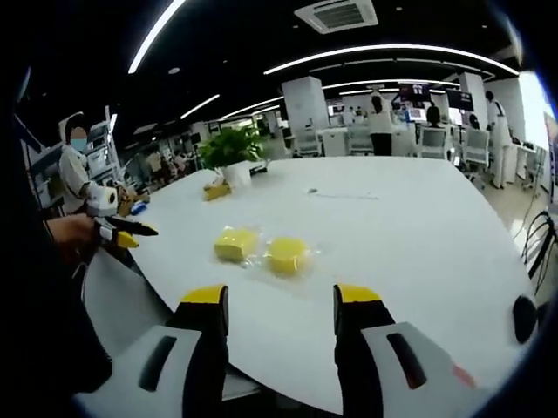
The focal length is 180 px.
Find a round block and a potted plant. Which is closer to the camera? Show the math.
Round block: pixel (286, 254), depth: about 34.1 cm
Potted plant: pixel (232, 151), depth: about 83.3 cm
Comparison: 34.1 < 83.3
Answer: round block
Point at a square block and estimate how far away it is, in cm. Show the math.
Location: (235, 243)
Edge pixels: (214, 245), (256, 245)
Size in pixels = 256 - 214 = 42 px
Physical size: about 10.1 cm
Distance from the camera = focal length * physical size / size in pixels = 180 * 10.1 / 42 = 43.3 cm
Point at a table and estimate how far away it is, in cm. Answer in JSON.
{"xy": [418, 236], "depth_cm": 32.7}
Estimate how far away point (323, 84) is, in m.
5.100
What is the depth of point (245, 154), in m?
0.865
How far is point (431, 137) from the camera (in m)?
1.669
